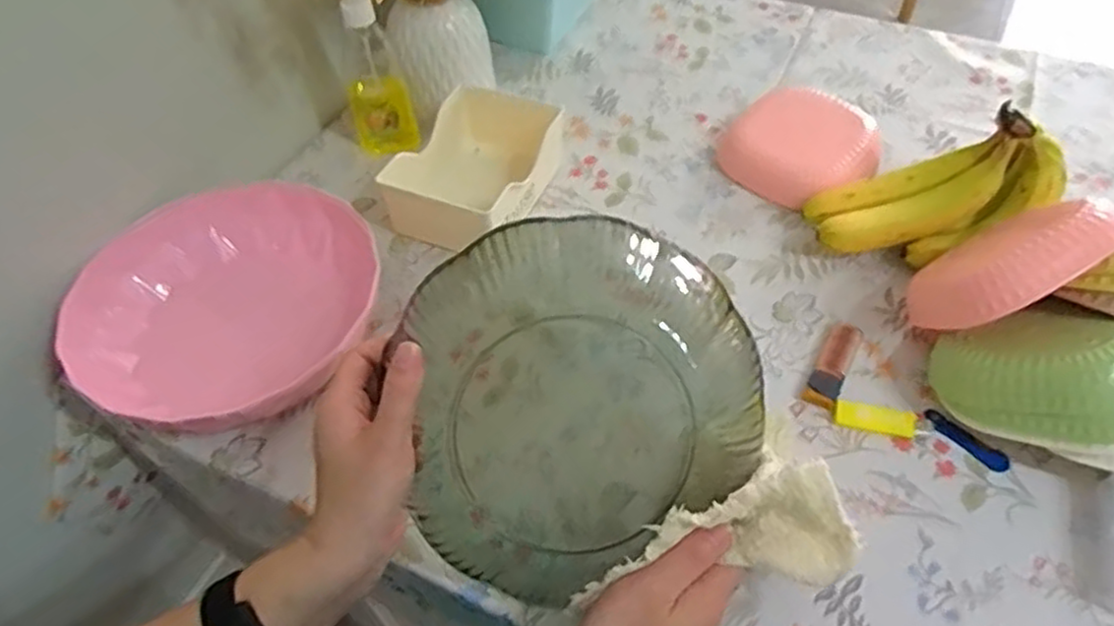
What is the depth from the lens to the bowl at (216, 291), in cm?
60.1
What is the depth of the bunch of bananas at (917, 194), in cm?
59.0
